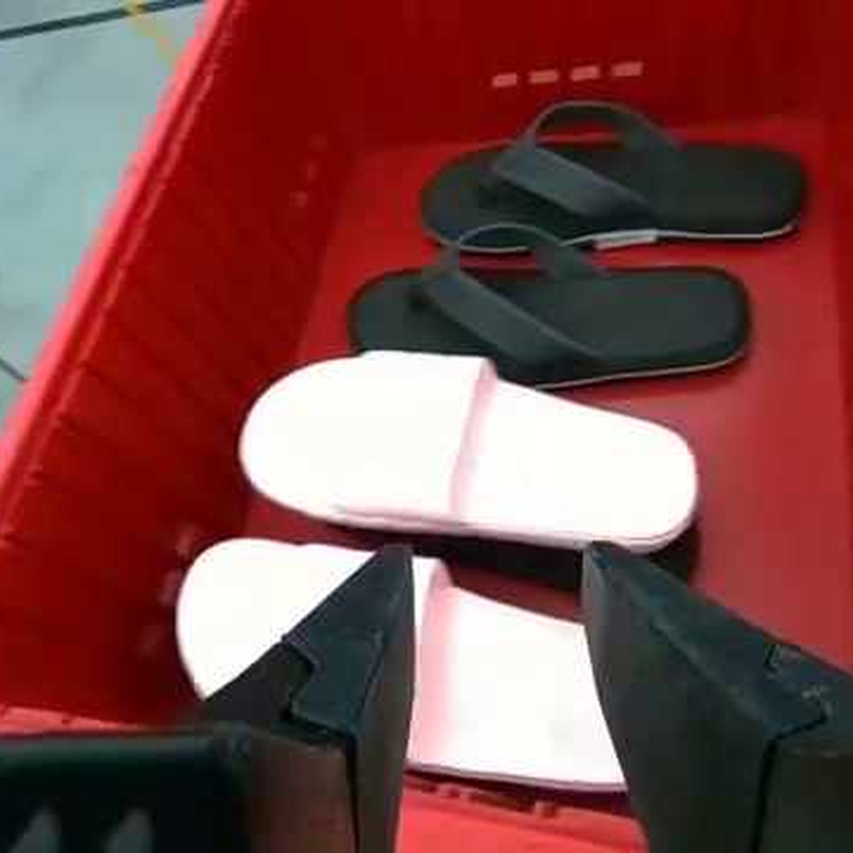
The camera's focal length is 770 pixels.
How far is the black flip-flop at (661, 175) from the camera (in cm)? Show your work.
Actual size ≈ 28.9 cm
Opposite edges: (434, 175), (804, 175)
Apparent size = 804 - 434 = 370 px
Depth = focal length × actual size / apparent size = 770 × 28.9 / 370 = 60.1 cm
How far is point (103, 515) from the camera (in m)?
0.441
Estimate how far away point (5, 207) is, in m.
2.488
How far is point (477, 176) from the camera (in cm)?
64.5
